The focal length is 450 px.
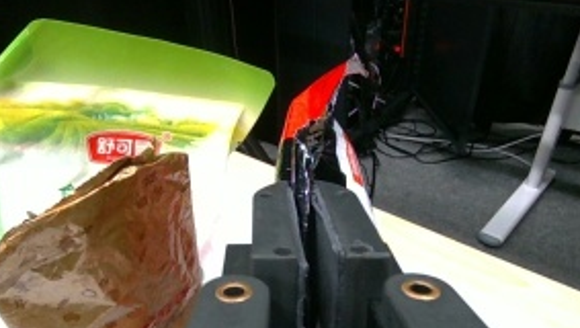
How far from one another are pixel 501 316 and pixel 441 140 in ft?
5.366

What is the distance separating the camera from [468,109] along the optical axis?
1.670 metres

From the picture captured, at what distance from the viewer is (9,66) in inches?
8.25

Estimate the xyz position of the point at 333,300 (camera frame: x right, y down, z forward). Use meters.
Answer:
(0.007, 0.024, 0.077)

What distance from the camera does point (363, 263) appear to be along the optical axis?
74 millimetres

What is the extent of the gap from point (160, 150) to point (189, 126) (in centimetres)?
2.2

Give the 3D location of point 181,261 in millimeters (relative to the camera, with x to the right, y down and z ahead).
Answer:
(-49, 44, 197)

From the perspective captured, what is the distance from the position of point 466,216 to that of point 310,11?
2.789 ft

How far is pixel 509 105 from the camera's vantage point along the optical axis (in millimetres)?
1879

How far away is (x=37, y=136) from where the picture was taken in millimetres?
229

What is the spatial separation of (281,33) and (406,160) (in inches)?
26.82

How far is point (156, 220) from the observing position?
176 millimetres

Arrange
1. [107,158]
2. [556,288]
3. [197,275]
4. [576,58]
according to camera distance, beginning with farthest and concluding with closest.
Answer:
1. [576,58]
2. [556,288]
3. [107,158]
4. [197,275]

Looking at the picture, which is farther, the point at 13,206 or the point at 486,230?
the point at 486,230

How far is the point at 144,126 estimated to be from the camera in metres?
0.253

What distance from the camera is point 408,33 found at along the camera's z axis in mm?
1909

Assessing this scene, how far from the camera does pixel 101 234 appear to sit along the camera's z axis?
6.17 inches

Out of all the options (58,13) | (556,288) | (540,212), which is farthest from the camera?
(540,212)

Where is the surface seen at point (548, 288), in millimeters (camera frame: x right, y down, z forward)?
(208, 101, 366)

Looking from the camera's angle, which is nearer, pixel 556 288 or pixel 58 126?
pixel 58 126

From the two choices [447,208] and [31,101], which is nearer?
[31,101]

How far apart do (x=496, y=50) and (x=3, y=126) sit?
5.684 ft

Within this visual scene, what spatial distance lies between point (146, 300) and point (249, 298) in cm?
13.6
